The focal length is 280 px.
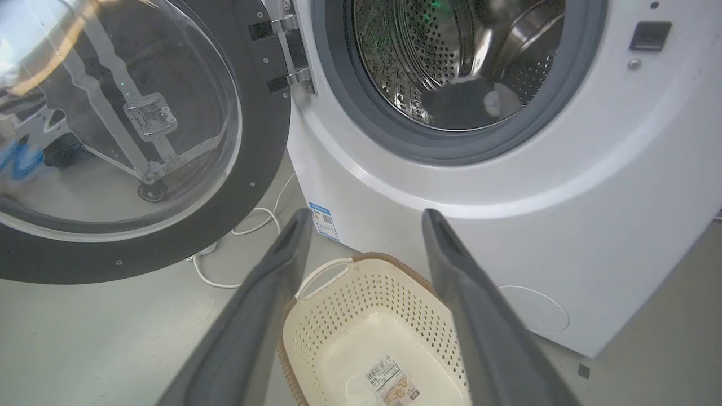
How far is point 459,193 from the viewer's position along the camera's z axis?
405 mm

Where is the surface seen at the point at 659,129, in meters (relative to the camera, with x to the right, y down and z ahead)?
(0.254, -0.060, 0.219)

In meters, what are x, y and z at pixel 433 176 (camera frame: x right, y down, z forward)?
(0.113, -0.037, 0.418)

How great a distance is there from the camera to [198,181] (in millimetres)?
391

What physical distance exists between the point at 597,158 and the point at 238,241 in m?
0.835

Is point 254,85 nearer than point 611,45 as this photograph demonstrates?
No

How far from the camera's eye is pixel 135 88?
1.001ft

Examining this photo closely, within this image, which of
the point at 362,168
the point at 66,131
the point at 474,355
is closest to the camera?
the point at 474,355

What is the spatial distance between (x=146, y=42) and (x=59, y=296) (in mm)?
910

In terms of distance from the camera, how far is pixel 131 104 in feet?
1.009

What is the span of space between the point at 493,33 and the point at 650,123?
0.447 meters

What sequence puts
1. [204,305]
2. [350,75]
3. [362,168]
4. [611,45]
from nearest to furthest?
[611,45], [350,75], [362,168], [204,305]

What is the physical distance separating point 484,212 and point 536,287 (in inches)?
5.59

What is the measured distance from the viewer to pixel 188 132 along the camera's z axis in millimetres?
361

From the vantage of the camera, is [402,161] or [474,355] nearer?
[474,355]

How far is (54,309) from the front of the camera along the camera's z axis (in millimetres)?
721

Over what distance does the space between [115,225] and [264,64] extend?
290 mm

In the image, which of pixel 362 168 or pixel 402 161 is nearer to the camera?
pixel 402 161

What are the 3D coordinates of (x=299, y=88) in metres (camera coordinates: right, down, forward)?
(-0.102, -0.194, 0.476)

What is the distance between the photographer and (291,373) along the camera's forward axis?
0.363 metres

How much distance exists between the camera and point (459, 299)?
7.5 centimetres

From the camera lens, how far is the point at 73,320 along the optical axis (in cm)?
68.1

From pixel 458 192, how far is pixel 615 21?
0.799 ft
